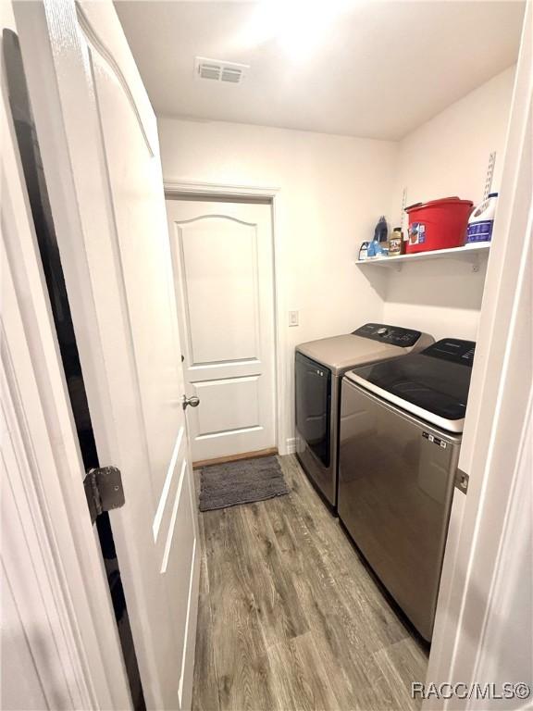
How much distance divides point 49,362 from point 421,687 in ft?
5.27

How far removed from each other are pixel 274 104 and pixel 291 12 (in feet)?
1.88

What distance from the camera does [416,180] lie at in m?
1.99

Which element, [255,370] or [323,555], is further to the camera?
[255,370]

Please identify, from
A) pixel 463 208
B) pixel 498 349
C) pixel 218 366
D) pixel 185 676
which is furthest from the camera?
pixel 218 366

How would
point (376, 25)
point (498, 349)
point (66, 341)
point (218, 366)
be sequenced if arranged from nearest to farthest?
1. point (66, 341)
2. point (498, 349)
3. point (376, 25)
4. point (218, 366)

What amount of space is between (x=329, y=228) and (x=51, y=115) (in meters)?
2.02

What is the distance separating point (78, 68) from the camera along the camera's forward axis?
423 millimetres

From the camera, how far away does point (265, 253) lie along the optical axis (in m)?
2.15

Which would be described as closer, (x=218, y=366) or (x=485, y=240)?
(x=485, y=240)

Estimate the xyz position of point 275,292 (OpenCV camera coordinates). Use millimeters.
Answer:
(65, -471, 2133)

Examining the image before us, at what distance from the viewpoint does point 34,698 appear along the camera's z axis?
1.28 feet

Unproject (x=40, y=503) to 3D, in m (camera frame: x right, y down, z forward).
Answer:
(-0.30, 0.20, 0.38)

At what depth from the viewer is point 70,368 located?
0.48 metres

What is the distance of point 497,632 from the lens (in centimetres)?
72

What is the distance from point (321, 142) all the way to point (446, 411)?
197 cm

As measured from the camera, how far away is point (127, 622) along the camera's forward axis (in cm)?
66

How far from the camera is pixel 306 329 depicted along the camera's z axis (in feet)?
7.39

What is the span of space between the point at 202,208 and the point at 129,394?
1.78m

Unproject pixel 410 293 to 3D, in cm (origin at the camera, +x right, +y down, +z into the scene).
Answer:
(106, -46, 211)

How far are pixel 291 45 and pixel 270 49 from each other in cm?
9

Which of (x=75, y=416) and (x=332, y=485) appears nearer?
(x=75, y=416)

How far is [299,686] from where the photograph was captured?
1044 millimetres
